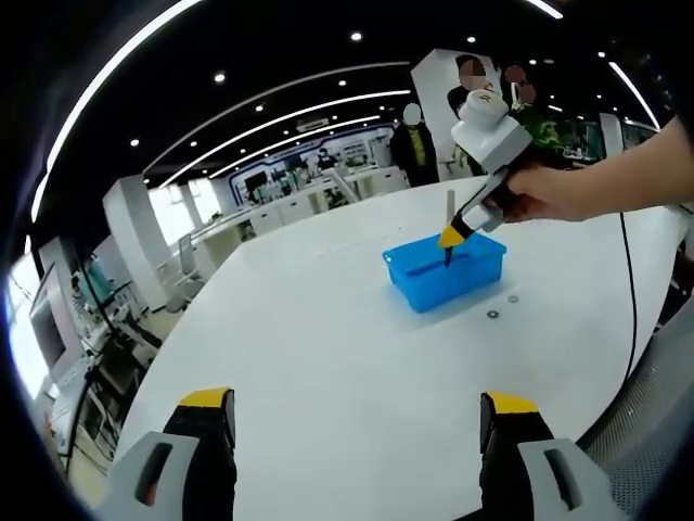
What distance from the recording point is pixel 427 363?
233 mm

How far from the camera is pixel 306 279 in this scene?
491mm

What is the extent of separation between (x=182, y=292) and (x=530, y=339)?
231.4 cm

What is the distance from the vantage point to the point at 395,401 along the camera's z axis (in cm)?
20.5

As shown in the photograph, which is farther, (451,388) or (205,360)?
(205,360)

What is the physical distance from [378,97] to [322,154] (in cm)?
194.8

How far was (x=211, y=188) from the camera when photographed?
5.118 meters

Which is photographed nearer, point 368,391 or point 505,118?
point 505,118

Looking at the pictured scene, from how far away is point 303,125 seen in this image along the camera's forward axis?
437.4cm

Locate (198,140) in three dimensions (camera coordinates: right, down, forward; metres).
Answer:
(-3.082, -2.719, 2.940)

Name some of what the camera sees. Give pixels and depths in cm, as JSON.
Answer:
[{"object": "worktop", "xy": [305, 327], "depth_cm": 34.8}]

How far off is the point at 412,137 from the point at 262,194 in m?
4.021

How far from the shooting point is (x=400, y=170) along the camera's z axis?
2473 mm

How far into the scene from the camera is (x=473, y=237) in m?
0.361

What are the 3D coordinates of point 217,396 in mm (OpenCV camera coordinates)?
(-63, 51, 78)

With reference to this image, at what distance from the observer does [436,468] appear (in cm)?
13.3

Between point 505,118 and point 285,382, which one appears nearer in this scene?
point 505,118

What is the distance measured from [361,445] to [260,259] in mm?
682
